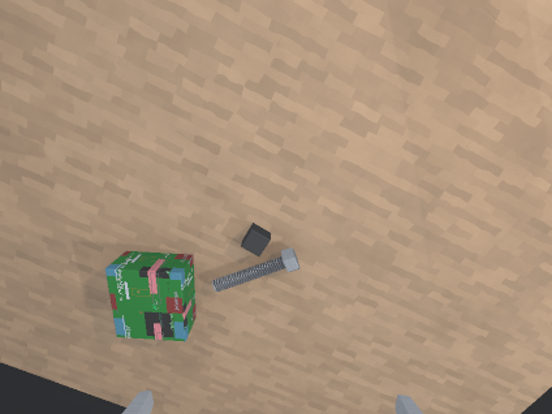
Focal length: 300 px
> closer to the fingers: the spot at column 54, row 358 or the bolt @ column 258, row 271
bolt @ column 258, row 271
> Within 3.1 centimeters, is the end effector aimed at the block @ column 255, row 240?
Yes.
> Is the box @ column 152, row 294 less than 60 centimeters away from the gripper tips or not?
Yes.
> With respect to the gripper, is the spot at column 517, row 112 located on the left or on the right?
right
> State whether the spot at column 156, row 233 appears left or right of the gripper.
left
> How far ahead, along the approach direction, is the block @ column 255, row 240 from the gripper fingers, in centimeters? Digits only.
19.9
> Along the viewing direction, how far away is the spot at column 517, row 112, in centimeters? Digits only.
28.5
